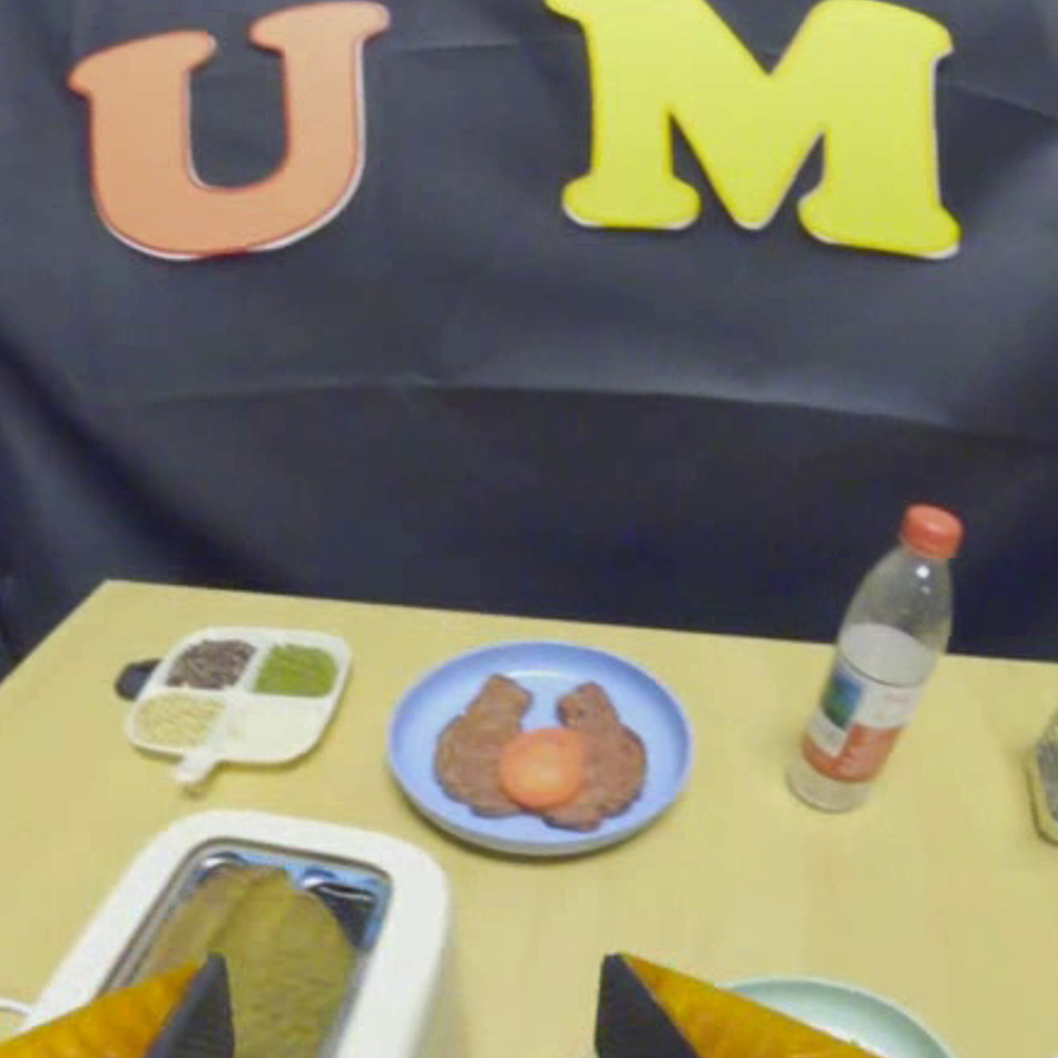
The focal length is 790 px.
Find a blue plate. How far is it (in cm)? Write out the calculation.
Pixel: (549, 669)
Edge pixels: (388, 749), (691, 749)
Span in the image = 691 - 388 = 303 px
Real span: about 20.6 cm
Depth = focal length * real span / span in the image = 790 * 20.6 / 303 = 53.7 cm
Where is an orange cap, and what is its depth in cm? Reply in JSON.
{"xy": [927, 527], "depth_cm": 34.8}
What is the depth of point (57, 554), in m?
0.852
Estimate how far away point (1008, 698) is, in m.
0.533
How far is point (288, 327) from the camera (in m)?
0.674
